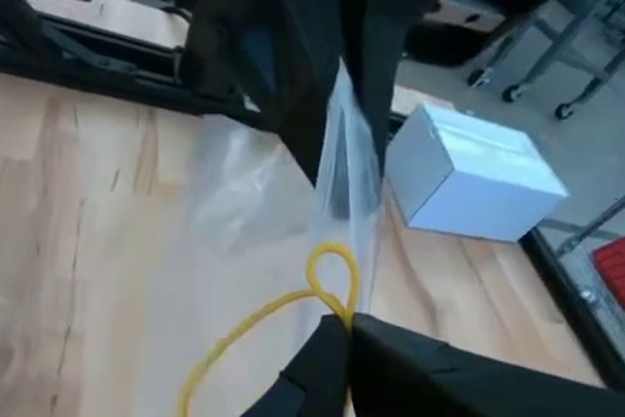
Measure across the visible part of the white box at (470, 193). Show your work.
True size ~ 12.5 cm
Endpoints: (457, 234), (492, 124)
Apparent size = sqrt((492 - 457)**2 + (234 - 124)**2) = 115 px
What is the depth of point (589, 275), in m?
1.315
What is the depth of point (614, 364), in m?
0.438
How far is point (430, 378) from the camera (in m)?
0.064
